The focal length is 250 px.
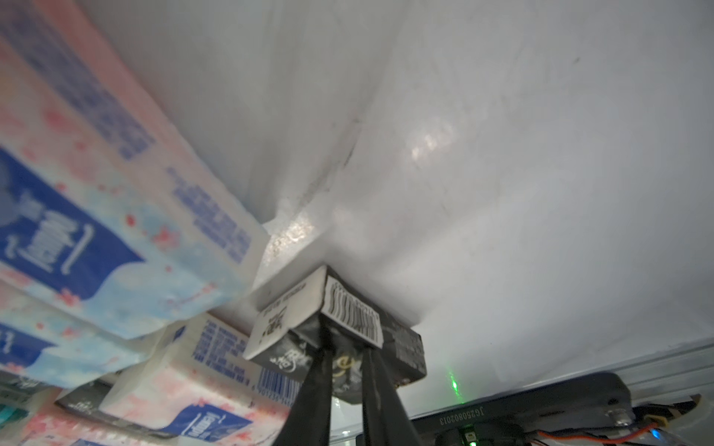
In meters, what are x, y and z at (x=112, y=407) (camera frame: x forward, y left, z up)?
(0.101, 0.096, -0.070)

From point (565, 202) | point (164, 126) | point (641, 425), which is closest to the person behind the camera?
point (164, 126)

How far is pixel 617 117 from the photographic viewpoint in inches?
2.60

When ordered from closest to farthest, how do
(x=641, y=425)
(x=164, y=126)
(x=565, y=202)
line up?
(x=164, y=126) < (x=565, y=202) < (x=641, y=425)

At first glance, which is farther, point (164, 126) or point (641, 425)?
point (641, 425)

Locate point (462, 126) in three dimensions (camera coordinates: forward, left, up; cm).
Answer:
(6.7, -3.1, 2.4)

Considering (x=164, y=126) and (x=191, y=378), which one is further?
(x=191, y=378)

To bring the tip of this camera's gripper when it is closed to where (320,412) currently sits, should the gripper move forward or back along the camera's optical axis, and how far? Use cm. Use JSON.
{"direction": "back", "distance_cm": 3.0}

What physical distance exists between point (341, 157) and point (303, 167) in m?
0.012

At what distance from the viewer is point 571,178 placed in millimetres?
76

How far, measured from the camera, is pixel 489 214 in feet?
0.276

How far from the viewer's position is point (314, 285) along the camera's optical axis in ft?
0.301

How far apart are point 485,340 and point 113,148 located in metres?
0.161

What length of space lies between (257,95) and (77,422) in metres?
0.187

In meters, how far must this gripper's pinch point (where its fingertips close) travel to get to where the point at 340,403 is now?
0.109

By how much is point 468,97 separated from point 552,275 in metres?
0.083

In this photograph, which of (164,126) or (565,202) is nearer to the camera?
(164,126)

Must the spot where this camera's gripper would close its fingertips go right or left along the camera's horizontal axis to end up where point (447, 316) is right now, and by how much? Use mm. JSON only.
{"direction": "right", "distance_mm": 47}

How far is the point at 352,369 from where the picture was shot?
0.097 m

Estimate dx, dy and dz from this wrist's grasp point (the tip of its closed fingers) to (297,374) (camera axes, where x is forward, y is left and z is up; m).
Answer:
(0.006, 0.021, -0.006)

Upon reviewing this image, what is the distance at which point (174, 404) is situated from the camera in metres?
0.099

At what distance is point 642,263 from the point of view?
0.098 meters

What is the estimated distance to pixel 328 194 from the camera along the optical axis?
80 mm

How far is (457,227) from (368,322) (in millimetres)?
46

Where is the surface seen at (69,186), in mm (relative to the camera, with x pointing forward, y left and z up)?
(43, 48, 6)

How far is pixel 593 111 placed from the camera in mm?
65

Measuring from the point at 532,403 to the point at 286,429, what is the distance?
0.611 feet
